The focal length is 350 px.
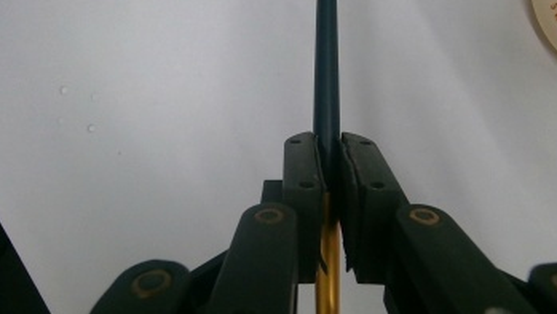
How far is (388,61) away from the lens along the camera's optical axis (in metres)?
0.160

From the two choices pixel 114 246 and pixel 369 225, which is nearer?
pixel 369 225

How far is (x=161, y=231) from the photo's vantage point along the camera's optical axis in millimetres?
163

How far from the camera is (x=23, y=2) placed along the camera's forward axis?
0.552 ft

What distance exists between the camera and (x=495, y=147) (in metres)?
0.157

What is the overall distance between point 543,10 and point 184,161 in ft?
0.569

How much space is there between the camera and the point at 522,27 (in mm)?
158

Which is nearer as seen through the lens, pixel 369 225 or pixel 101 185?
pixel 369 225

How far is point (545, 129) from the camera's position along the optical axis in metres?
0.156

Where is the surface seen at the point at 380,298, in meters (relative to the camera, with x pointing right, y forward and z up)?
(0.047, 0.158, -0.066)

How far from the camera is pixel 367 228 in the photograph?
7.0cm

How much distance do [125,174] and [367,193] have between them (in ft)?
0.432

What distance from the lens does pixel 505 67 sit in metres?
0.158

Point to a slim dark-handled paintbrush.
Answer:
[327, 59]

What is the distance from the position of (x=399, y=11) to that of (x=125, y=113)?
138 millimetres

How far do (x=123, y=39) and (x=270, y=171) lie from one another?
0.303 feet

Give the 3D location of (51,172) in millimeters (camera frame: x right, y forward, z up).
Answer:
(-105, 167, -7)

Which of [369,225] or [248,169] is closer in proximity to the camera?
[369,225]
